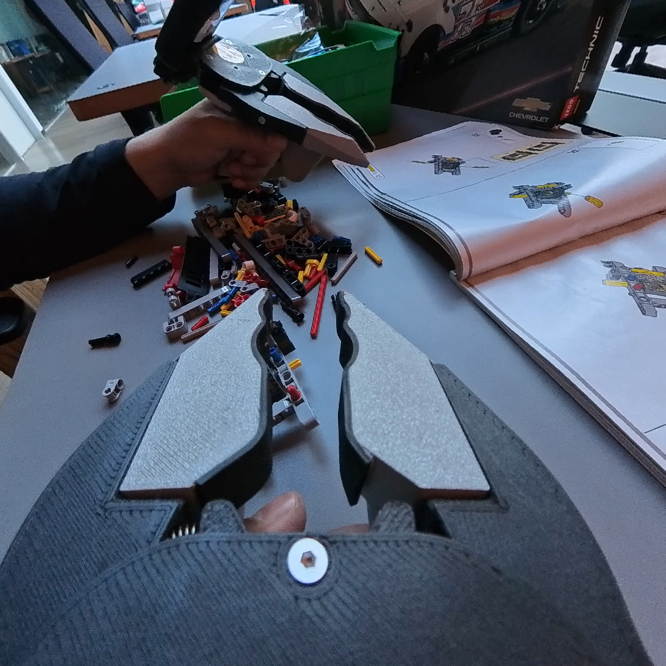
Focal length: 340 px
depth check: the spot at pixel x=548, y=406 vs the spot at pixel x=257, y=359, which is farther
The spot at pixel x=548, y=406.
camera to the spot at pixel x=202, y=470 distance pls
Roughly 6.4 cm.
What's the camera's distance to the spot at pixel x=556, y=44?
Roughly 35.3 cm.
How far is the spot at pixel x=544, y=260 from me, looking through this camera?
Roughly 25.2 cm.
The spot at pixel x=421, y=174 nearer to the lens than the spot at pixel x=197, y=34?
No.
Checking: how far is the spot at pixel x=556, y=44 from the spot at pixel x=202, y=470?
Roughly 49.0 cm.
